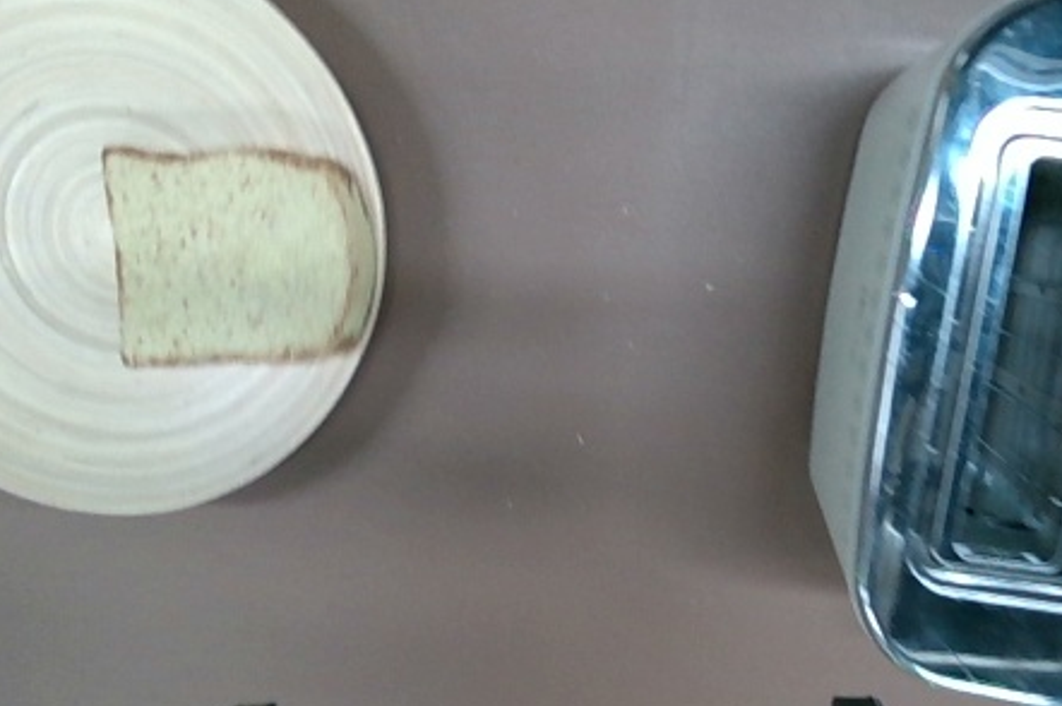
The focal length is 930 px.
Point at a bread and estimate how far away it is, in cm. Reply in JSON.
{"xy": [246, 255], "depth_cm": 47.8}
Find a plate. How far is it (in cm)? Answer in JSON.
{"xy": [18, 49], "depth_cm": 49.1}
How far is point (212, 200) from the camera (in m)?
0.479
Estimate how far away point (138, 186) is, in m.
0.491
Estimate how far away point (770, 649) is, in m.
0.525
